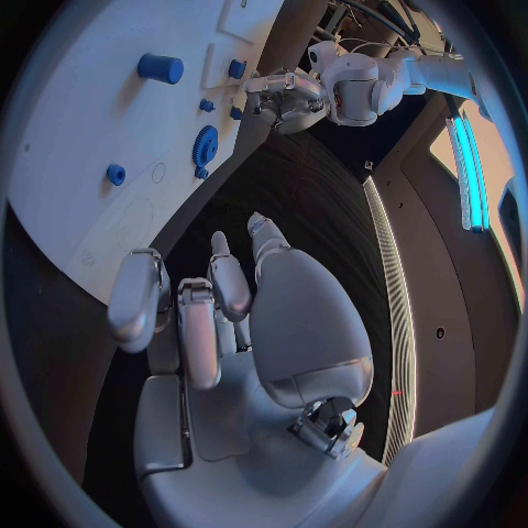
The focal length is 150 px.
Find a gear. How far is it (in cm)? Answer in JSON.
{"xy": [205, 144], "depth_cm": 19.9}
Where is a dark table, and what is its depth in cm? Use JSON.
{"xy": [264, 187], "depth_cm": 100.5}
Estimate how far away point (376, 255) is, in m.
1.34
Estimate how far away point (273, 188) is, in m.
1.04
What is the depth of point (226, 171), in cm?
39.2
